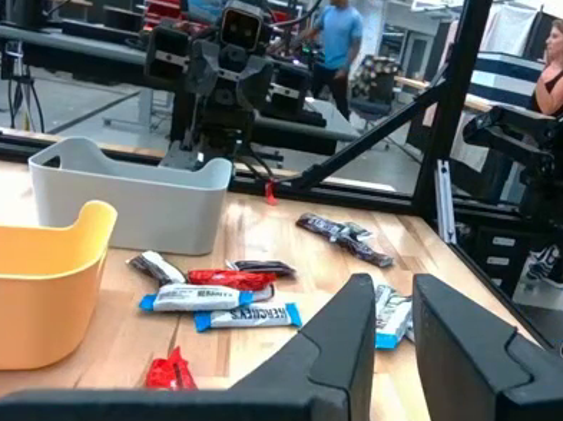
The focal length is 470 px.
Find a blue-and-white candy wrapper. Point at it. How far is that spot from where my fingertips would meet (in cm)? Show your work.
Where the fingertips would meet: at (395, 292), depth ≈ 11.0 cm
Blue-and-white candy wrapper: at (264, 314), depth ≈ 40.1 cm
Ahead = object depth - fingertip depth = 40.1 - 11.0 = 29.1 cm
Right of the fingertips ≈ -8.6 cm
Down from the fingertips ≈ 7.0 cm
Total distance = √(ahead² + right² + down²) = √(29.1² + (-8.6)² + 7.0²) = 31.1 cm
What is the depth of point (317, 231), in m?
0.604
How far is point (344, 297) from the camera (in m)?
0.091
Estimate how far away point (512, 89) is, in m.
2.329
